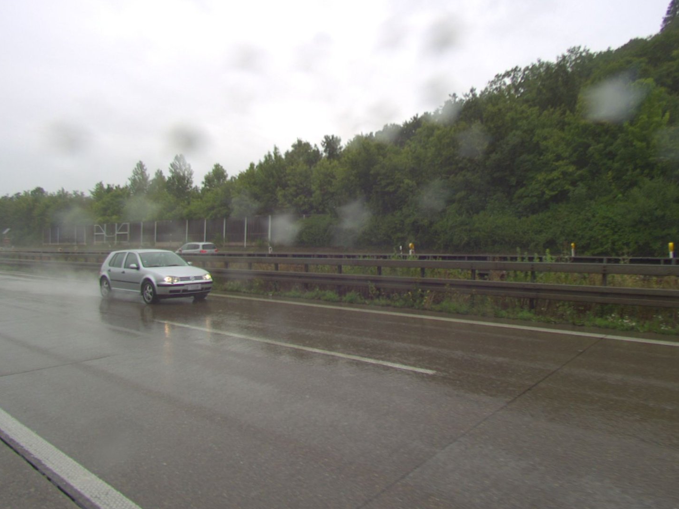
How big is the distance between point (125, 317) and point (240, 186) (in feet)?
146

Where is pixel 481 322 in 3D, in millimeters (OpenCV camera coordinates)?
(2971, 1387, 10037)

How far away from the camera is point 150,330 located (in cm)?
1372

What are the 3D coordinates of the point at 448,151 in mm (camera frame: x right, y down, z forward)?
(9581, -8805, 41436)

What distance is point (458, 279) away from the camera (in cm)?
1158

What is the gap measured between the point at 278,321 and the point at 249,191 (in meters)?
42.8

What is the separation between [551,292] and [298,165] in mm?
54948

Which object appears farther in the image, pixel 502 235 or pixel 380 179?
pixel 380 179

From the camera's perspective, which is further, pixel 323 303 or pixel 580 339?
pixel 323 303

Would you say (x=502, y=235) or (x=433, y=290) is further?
(x=502, y=235)

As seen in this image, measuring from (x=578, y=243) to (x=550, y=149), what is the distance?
6.96 m

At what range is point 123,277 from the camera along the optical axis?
44.4 feet

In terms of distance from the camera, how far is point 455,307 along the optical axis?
35.3 feet

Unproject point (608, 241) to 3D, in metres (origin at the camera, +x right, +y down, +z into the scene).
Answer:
(16.98, -0.82, 30.24)

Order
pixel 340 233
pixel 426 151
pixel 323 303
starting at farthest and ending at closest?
1. pixel 426 151
2. pixel 340 233
3. pixel 323 303

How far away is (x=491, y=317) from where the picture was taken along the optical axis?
32.9 ft

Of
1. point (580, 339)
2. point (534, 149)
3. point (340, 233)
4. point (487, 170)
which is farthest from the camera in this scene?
point (340, 233)

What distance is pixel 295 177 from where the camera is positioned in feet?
168

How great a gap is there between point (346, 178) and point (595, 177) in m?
23.1

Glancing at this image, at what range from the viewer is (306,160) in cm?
5835

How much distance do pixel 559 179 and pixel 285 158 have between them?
126 ft

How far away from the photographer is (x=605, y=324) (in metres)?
9.00

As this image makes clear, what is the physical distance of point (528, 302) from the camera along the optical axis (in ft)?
32.1
